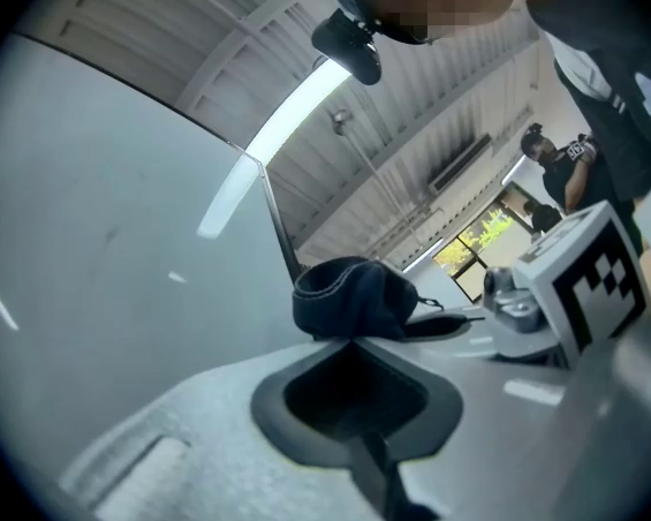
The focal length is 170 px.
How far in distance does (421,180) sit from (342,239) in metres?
1.511

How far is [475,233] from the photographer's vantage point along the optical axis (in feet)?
12.025

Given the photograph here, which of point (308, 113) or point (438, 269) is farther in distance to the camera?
point (438, 269)

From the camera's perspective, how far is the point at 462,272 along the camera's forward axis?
12.179ft

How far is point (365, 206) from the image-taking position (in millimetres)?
2272

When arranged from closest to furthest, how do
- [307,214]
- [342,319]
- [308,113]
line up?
1. [342,319]
2. [308,113]
3. [307,214]

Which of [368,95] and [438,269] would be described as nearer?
[368,95]

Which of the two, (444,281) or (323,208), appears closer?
(323,208)

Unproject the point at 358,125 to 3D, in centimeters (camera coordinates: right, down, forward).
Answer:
(29.6, -130.2, 139.7)

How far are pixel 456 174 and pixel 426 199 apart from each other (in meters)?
0.642

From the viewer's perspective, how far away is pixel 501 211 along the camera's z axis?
3227 millimetres

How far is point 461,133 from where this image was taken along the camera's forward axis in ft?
5.799

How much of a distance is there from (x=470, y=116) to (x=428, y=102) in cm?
103.5

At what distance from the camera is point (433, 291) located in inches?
151.22

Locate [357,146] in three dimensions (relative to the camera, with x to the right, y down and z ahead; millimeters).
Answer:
(281, -1052, 1420)

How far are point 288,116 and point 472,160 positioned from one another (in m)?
2.667

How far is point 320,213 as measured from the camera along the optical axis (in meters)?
2.044

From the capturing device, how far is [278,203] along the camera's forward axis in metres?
1.768

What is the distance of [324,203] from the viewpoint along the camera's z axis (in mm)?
2005

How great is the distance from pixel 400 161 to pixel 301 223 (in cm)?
146.3

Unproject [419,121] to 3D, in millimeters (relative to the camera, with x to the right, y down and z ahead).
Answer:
(1006, -1535, 1437)

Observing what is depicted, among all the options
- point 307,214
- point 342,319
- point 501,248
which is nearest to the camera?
point 342,319

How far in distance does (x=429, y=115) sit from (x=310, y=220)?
6.098ft
